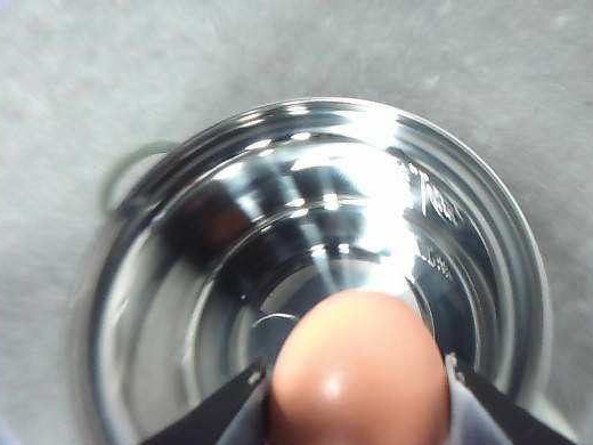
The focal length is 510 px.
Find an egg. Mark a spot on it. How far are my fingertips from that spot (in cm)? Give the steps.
Where the fingertips would meet: at (357, 371), depth ≈ 13.4 cm
Egg: at (360, 398), depth ≈ 10.4 cm
Forward = object depth − fingertip depth = 10.4 − 13.4 = -3.0 cm
Right of the fingertips ≈ 0.1 cm
Down from the fingertips ≈ 0.0 cm
Straight-line distance = √(forward² + right² + down²) = √((-3.0)² + 0.1² + 0.0²) = 3.0 cm
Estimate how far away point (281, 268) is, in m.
0.370
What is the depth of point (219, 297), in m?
0.342
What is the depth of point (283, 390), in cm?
11.2
